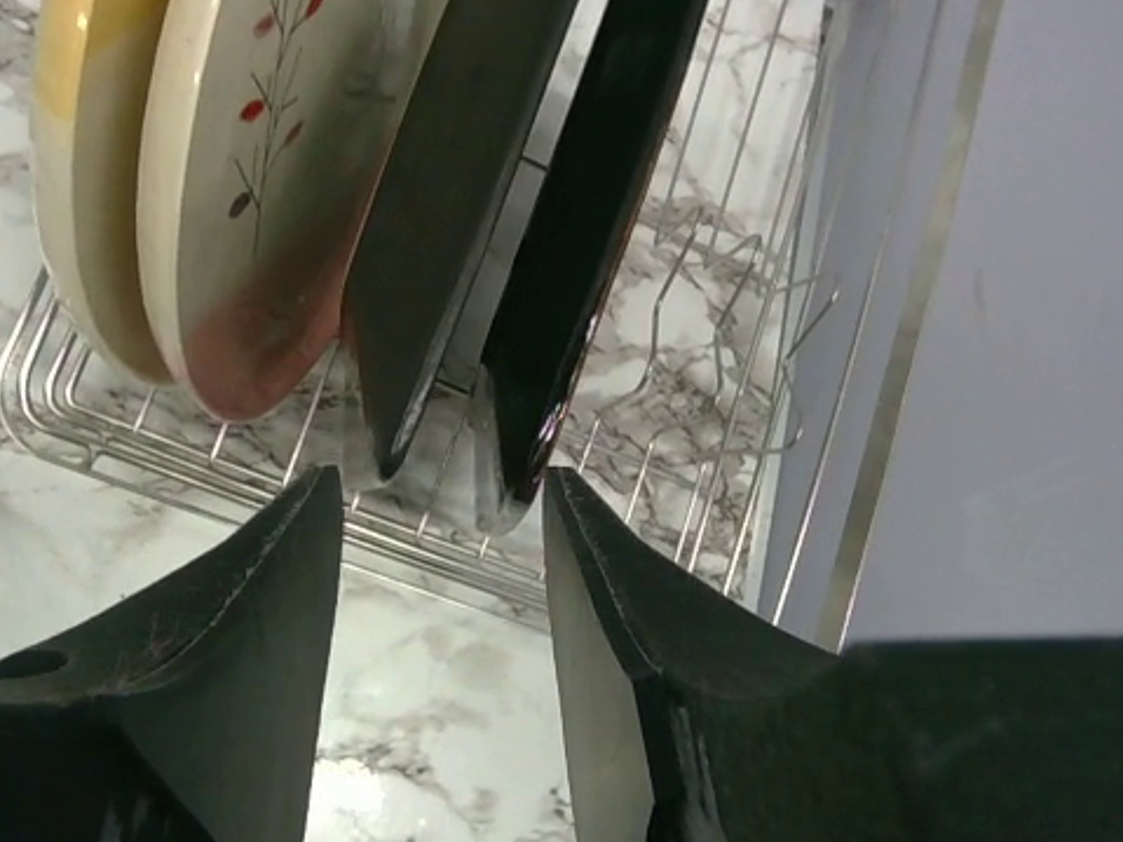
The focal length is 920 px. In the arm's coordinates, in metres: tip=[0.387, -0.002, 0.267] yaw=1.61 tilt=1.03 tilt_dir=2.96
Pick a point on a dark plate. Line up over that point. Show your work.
Dark plate: pixel (484, 132)
Where the gripper would land: (393, 488)
Gap right in the image ≈ 0.020 m
Gap up in the image ≈ 0.074 m
Image right, in the arm's axes = (cos(yaw), sin(yaw)) = (cos(1.61), sin(1.61)) = (-0.039, 0.999)
Image up, in the arm's axes = (-sin(yaw), cos(yaw)) = (-0.999, -0.039)
Move = gap right × image right + gap up × image up = 0.020 × (-0.039, 0.999) + 0.074 × (-0.999, -0.039) = (-0.075, 0.017) m
Target = tip + move = (0.387, -0.002) + (-0.075, 0.017) = (0.312, 0.015) m
Length of the move = √((-0.075)² + 0.017²) = 0.077 m
Lined up before the move (within 0.02 m)? 0.077 ≥ 0.02, so no
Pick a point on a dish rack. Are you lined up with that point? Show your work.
Dish rack: pixel (863, 322)
Where the gripper would land: (393, 488)
Gap right in the image ≈ 0.303 m
Gap up in the image ≈ 0.080 m
Image right, in the arm's axes = (cos(yaw), sin(yaw)) = (cos(1.61), sin(1.61)) = (-0.039, 0.999)
Image up, in the arm's axes = (-sin(yaw), cos(yaw)) = (-0.999, -0.039)
Move = gap right × image right + gap up × image up = 0.303 × (-0.039, 0.999) + 0.080 × (-0.999, -0.039) = (-0.092, 0.300) m
Target = tip + move = (0.387, -0.002) + (-0.092, 0.300) = (0.295, 0.298) m
Length of the move = √((-0.092)² + 0.300²) = 0.314 m
Lined up (within 0.02 m)? 0.314 ≥ 0.02, so no
